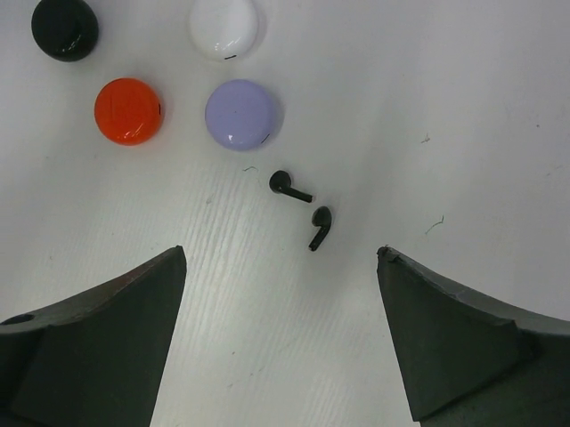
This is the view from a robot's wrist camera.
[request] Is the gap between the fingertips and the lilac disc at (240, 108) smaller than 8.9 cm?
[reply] No
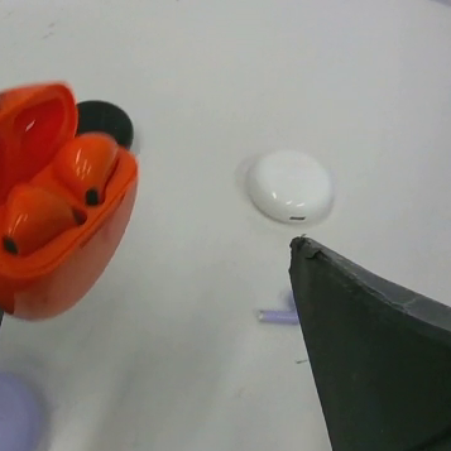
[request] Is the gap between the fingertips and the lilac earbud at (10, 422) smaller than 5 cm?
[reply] No
